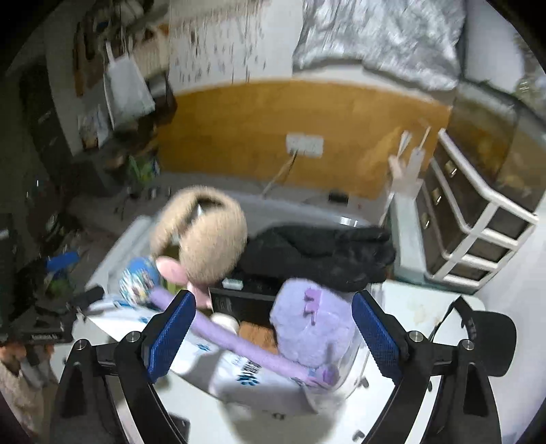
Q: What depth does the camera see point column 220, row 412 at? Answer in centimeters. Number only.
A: 28.8
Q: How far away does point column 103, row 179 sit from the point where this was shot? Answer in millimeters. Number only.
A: 1114
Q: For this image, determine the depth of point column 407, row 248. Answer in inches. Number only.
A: 19.9
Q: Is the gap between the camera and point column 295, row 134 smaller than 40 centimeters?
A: no
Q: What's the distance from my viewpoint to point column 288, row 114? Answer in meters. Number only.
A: 0.816
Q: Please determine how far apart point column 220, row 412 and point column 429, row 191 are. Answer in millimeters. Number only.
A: 761
